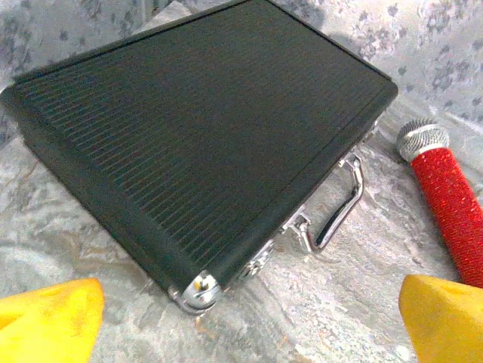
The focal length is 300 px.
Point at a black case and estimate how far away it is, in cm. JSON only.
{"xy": [196, 144], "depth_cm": 20.5}
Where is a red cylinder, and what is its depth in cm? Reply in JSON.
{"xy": [446, 203], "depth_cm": 27.7}
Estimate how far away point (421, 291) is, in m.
0.083
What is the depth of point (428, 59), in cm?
38.8
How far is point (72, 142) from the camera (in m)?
0.184
